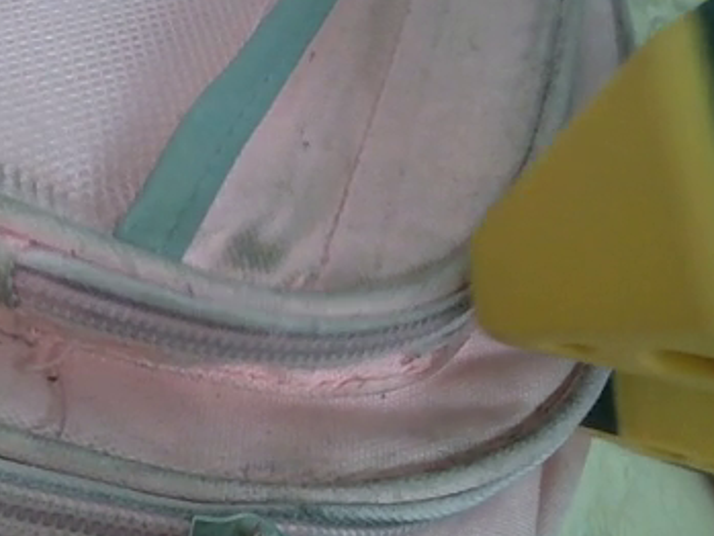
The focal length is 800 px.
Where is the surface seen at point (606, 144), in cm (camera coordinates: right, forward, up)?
(2.7, 9.3, 1.3)

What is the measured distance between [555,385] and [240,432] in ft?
0.16

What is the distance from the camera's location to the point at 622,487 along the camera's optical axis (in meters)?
0.32

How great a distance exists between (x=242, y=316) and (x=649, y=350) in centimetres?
4.8

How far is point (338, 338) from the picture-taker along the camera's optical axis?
0.359 ft

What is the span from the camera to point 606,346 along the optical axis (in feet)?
0.30

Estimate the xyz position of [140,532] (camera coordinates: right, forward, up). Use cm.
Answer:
(-2.7, 9.7, -3.4)

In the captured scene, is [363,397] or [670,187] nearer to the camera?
[670,187]

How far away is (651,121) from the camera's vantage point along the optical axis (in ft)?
0.29

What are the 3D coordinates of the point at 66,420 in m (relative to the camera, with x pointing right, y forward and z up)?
(-0.036, 0.094, -0.019)

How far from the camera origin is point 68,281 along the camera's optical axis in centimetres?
9.6

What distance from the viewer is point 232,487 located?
0.10 meters

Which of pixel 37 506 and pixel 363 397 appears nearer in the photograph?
pixel 37 506

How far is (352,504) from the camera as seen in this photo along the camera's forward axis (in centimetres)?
10.6

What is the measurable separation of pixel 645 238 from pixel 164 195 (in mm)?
60

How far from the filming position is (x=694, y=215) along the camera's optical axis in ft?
0.27

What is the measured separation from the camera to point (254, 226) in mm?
112

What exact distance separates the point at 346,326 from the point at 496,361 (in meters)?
0.03
